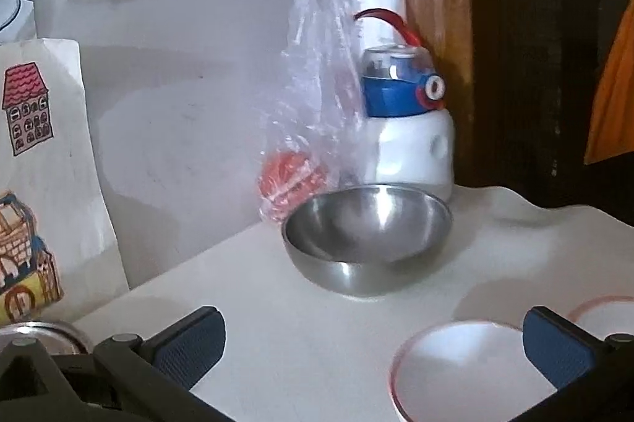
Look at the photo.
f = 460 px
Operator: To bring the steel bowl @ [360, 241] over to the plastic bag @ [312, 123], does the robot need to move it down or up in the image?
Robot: up
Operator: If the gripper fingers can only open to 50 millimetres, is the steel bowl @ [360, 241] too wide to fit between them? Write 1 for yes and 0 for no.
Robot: 1
